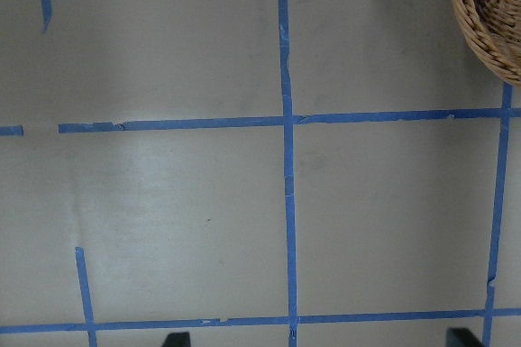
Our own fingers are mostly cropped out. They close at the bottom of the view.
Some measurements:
To get my fingers lined up with the basket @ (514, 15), which way and how far do I move sideways, in centimetres? Right: 21.7 cm
Along the approach axis only, how far from the fingertips to the basket, in centimetres? Approximately 28.4 cm
wrist cam says up or down from the tool axis for the basket? Up
